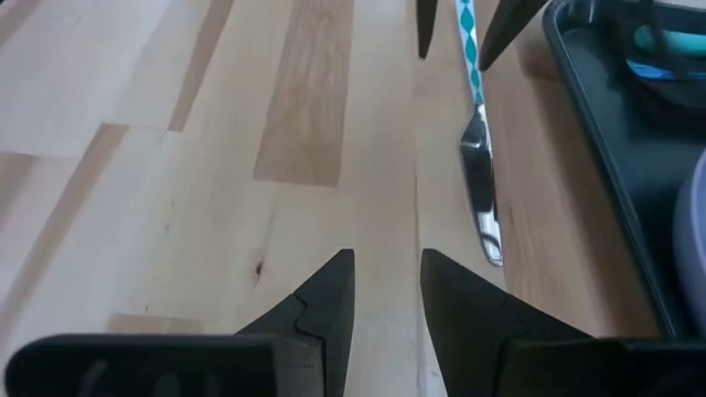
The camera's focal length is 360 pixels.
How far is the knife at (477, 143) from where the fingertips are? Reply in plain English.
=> Straight-line range from the fingertips to the knife at (477, 143): 14.0 cm.
